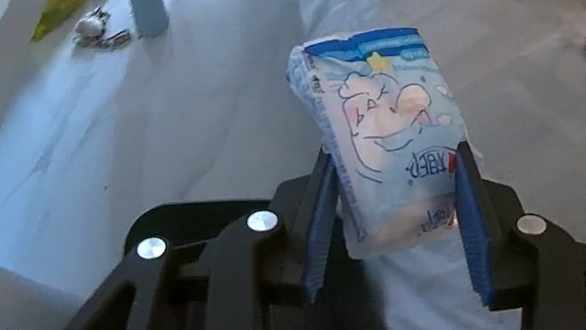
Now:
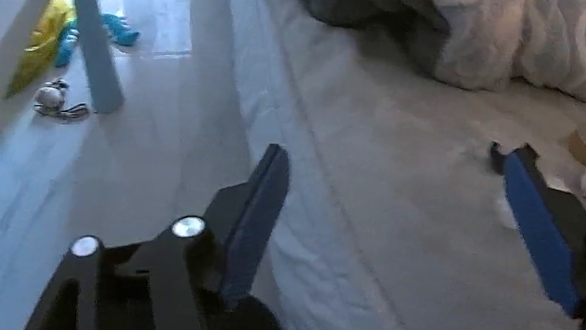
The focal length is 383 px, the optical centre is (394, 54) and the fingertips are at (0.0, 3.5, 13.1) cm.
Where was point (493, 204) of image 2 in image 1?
out of view
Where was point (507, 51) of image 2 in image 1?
out of view
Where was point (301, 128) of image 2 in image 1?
[386, 12]
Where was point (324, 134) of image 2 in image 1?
[415, 14]
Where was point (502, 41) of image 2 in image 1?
out of view
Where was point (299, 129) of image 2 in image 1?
[383, 13]
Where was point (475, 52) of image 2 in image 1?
out of view
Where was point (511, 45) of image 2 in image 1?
out of view
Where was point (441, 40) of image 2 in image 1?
out of view
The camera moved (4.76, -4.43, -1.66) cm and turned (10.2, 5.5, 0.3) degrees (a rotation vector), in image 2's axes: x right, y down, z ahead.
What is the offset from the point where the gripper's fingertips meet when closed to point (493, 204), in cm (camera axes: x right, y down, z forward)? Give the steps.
Match in image 1: out of view, so can't triangulate
Depth: about 27.7 cm
Right of the camera: about 7.7 cm
Down from the camera: about 11.8 cm
From the fingertips = (right, down, depth) - fingertips = (7.7, 11.8, 27.7) - (0.0, 3.5, 13.1) = (7.7, 8.3, 14.6) cm
Between the fingers? no
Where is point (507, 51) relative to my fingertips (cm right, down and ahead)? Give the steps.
Match in image 1: out of view, so can't triangulate
Depth: about 37.0 cm
Right of the camera: about 11.3 cm
Down from the camera: about -0.3 cm
From the fingertips = (right, down, depth) - fingertips = (11.3, -0.3, 37.0) - (0.0, 3.5, 13.1) = (11.3, -3.8, 23.9) cm
Between the fingers? no
